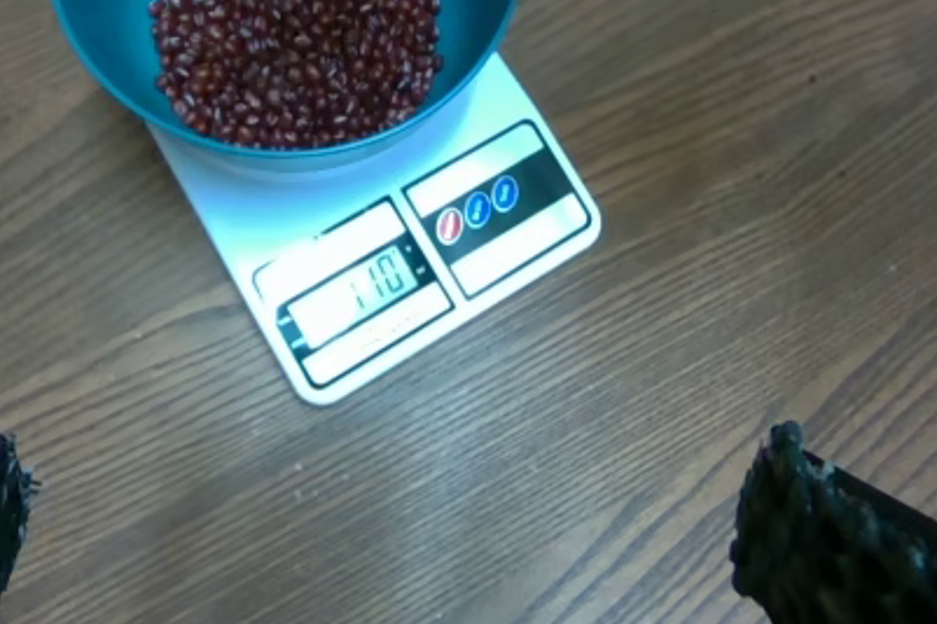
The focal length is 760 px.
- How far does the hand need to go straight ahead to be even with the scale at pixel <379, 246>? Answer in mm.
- 211 millimetres.
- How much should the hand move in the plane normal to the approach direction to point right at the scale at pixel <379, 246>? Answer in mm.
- Left 6 millimetres, down 84 millimetres.
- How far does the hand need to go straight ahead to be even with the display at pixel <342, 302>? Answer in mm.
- 196 millimetres.
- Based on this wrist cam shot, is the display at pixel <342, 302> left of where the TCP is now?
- Yes.
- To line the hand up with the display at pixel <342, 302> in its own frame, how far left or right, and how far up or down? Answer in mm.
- Left 22 millimetres, down 102 millimetres.
